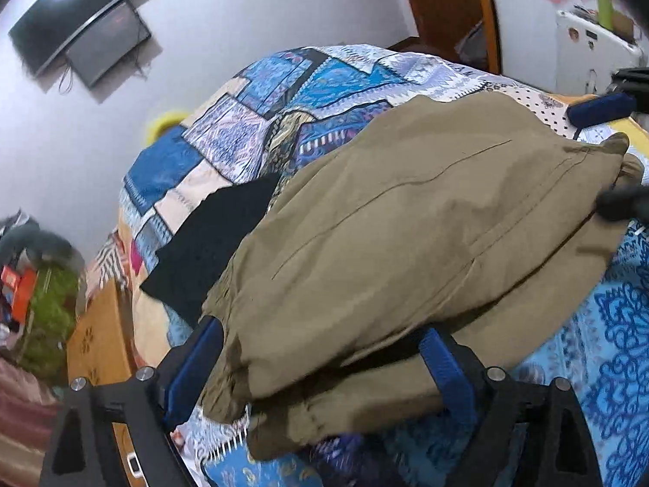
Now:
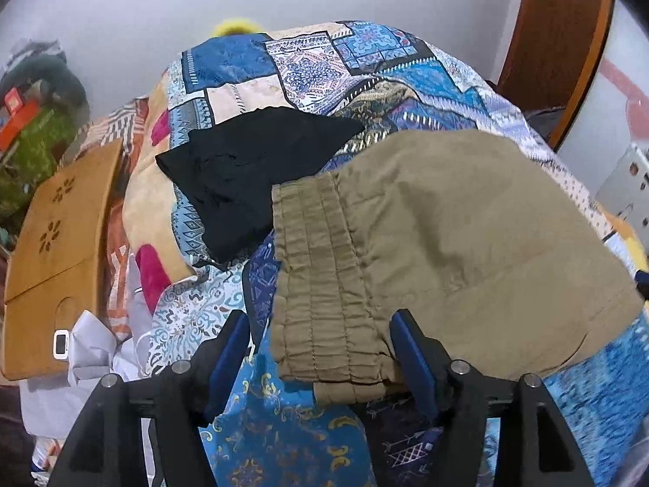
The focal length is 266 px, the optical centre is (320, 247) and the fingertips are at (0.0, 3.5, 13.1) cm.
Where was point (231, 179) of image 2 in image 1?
[200, 281]
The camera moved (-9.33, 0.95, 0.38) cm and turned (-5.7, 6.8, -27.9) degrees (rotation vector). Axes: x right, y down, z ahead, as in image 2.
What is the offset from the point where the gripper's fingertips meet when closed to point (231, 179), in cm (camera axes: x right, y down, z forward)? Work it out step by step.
In image 1: (200, 281)
Lens distortion: too large to triangulate
Depth by eye ≈ 33.6 cm
Right of the camera ≈ -12.0 cm
Down from the camera ≈ -9.1 cm
From the fingertips = (right, down, depth) − fingertips = (-12.0, -9.1, 33.6) − (0.0, 3.5, 13.1) = (-12.0, -12.6, 20.5) cm
Is that point where the fingertips would close? no
